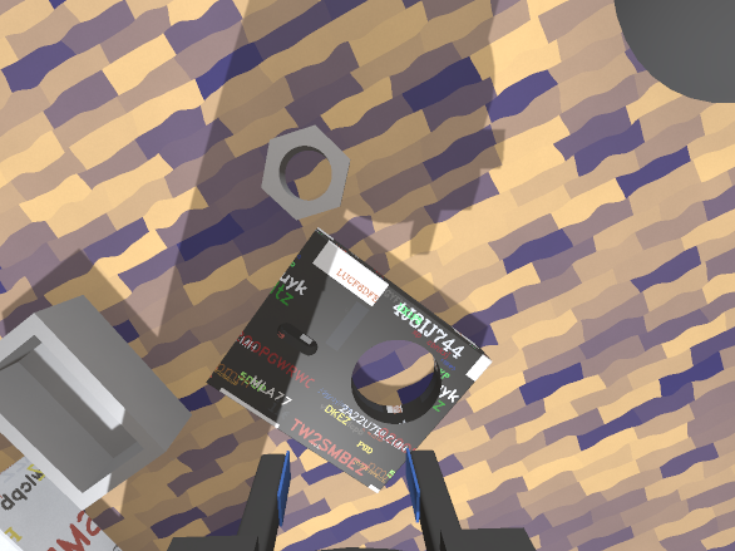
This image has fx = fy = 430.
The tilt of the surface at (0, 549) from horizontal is 0 degrees.
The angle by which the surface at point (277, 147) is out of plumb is 90 degrees.
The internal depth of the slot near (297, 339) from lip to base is 1.1 cm.
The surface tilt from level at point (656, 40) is 90 degrees.
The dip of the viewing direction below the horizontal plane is 79 degrees.
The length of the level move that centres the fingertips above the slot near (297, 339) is 2.7 cm.
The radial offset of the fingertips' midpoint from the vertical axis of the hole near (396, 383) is 2.2 cm.
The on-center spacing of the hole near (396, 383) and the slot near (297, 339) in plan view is 4.8 cm.
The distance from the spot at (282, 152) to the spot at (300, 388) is 10.0 cm.
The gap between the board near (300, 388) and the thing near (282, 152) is 0.6 cm.
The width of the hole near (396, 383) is 4.0 cm.
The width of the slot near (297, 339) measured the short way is 0.8 cm.
